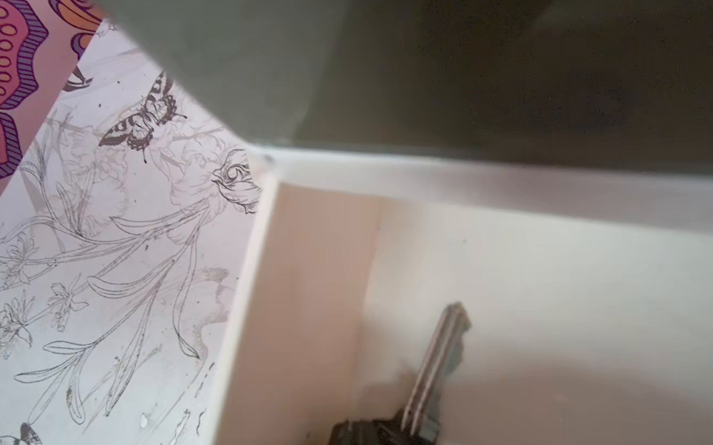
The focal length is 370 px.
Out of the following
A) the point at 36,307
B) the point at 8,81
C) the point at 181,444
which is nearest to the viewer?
the point at 181,444

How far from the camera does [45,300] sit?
0.264m

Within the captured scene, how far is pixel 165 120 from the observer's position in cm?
29.1

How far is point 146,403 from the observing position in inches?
8.21

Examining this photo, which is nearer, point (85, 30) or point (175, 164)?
point (175, 164)

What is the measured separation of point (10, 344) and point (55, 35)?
309 millimetres

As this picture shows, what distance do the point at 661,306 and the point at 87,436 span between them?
28.5 centimetres

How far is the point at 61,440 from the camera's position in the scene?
0.218 m

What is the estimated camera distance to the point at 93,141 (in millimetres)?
312

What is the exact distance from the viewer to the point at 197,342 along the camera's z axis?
0.694 feet

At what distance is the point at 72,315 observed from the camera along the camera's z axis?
25.0 cm

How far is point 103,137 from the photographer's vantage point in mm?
311

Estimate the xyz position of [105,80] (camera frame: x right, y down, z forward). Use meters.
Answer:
(-0.232, -0.121, 0.340)

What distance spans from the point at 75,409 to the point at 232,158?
0.177 metres

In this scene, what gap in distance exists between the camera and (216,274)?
0.735 feet

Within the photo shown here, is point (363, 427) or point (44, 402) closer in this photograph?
point (363, 427)

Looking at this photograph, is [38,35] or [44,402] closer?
[44,402]

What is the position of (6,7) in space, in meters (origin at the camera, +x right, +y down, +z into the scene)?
(-0.341, -0.194, 0.360)

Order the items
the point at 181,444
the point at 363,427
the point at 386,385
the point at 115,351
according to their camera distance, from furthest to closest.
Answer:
the point at 115,351 → the point at 181,444 → the point at 386,385 → the point at 363,427

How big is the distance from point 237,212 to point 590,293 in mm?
199

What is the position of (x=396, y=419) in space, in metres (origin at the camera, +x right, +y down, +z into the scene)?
(0.011, 0.051, 0.099)

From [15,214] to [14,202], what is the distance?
15 mm

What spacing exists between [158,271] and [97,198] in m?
0.097
